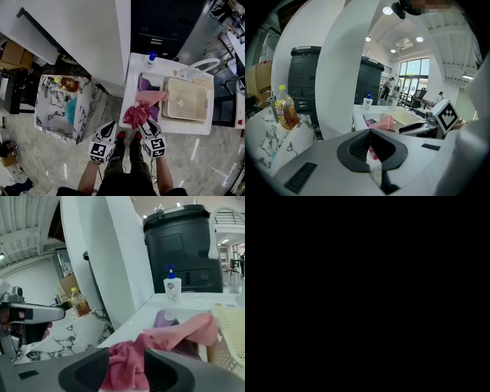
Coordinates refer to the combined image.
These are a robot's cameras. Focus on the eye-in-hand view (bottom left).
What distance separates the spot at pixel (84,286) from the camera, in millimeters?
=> 1144 mm
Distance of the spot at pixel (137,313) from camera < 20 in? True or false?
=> True
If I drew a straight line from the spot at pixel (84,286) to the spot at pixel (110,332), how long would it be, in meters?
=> 0.833 m
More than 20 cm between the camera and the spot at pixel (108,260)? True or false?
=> True
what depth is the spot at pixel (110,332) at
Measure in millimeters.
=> 549 mm
